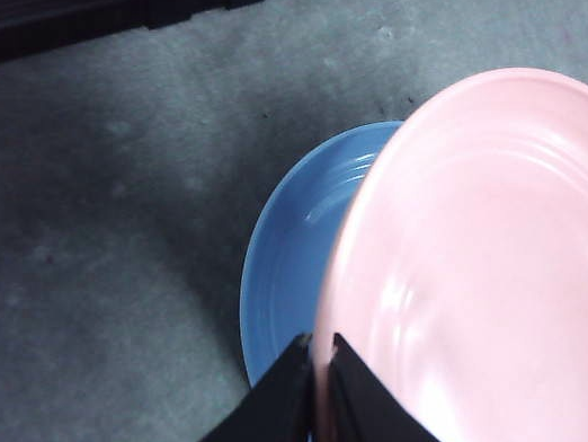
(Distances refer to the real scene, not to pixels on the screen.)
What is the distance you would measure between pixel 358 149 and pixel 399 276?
0.309ft

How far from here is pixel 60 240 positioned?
233 mm

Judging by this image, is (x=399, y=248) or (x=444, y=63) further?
(x=444, y=63)

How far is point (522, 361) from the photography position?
189 mm

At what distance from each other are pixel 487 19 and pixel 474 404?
283mm

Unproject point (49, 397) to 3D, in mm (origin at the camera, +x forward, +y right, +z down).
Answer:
(215, -100, 73)

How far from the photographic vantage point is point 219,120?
0.27 metres

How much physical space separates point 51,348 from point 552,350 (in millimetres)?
204

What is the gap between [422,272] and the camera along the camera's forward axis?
7.03 inches

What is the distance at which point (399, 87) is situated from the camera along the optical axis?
12.45 inches

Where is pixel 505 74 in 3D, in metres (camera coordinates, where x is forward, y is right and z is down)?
(0.175, 0.073, -0.050)

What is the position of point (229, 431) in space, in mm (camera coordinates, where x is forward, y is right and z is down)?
(82, -10, 34)

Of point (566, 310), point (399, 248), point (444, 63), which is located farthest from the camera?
point (444, 63)

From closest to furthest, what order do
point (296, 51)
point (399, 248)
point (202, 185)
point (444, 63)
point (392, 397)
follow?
point (392, 397) < point (399, 248) < point (202, 185) < point (296, 51) < point (444, 63)

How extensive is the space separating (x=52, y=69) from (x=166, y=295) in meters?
0.12

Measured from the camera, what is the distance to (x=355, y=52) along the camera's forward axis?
31.3 cm

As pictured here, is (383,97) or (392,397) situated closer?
(392,397)

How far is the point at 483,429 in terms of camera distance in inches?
7.00

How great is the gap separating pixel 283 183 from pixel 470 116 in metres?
0.08

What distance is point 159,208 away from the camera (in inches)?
9.83

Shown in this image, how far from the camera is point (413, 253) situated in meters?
0.18

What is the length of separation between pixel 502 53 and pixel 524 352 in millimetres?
241

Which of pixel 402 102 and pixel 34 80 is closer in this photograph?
pixel 34 80
